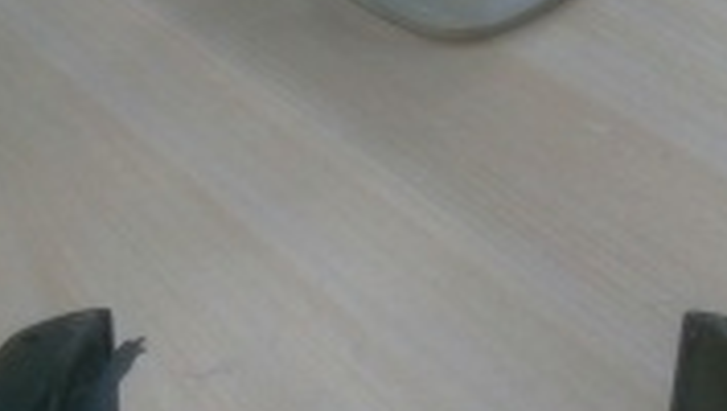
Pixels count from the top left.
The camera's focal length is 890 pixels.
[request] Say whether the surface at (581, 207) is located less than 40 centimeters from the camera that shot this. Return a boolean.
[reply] True
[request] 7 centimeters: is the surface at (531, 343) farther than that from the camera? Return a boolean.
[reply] True
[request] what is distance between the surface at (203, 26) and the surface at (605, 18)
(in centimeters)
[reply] 10.1 centimeters
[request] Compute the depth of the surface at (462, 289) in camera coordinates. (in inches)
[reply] 7.0 inches
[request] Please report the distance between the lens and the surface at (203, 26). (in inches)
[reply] 9.2 inches
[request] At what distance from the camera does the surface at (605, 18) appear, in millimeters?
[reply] 230 millimeters
